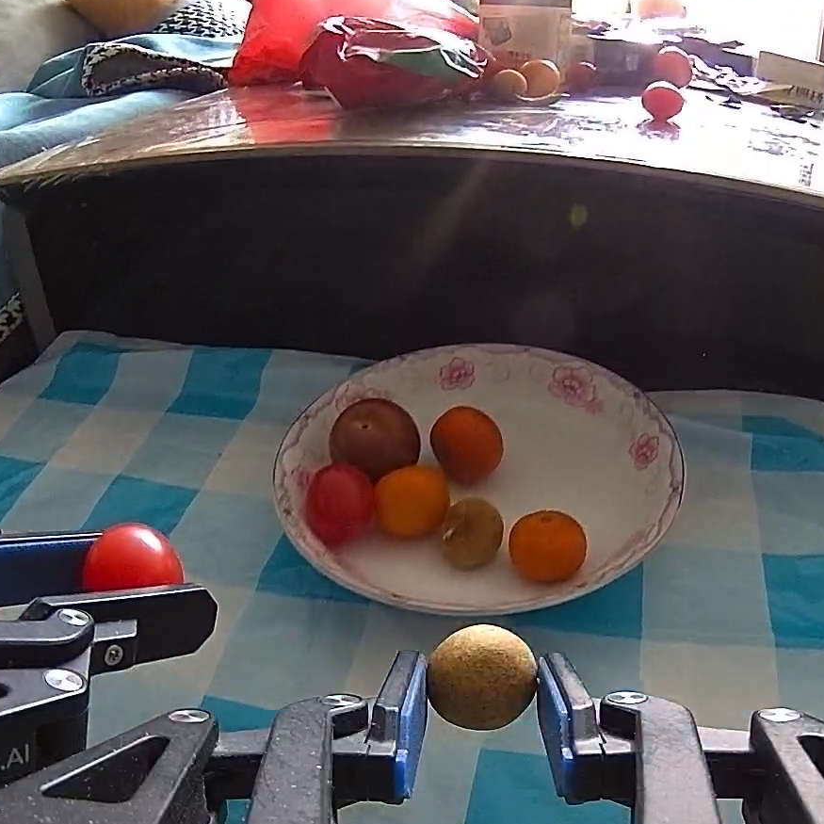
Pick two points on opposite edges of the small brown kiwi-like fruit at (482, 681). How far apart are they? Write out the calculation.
Actual span ≈ 2.2 cm
Opposite edges: (482, 624), (482, 731)
Span in the image = 731 - 624 = 107 px
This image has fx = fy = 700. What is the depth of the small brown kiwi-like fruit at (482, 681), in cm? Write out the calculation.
Distance = focal length × actual span / span in the image = 700 × 2.2 / 107 = 14.4 cm
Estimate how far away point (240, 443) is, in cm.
36.5
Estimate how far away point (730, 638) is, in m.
0.267
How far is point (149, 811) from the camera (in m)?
0.062
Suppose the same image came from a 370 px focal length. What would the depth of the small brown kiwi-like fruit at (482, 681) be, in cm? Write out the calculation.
Distance = focal length × actual span / span in the image = 370 × 2.2 / 107 = 7.6 cm
